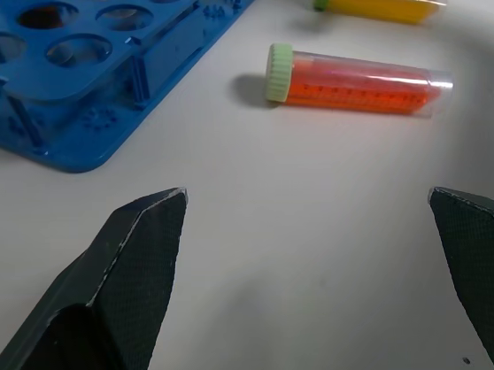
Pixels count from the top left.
[INFO] closer: the green cap at pixel (281, 55) or the blue rack at pixel (80, 75): the blue rack
[INFO] object width the green cap at pixel (281, 55): 1.5 cm
[INFO] depth to the yellow test tube at pixel (385, 2): 30.7 cm
[INFO] the green cap at pixel (281, 55) maximum length: 3.4 cm
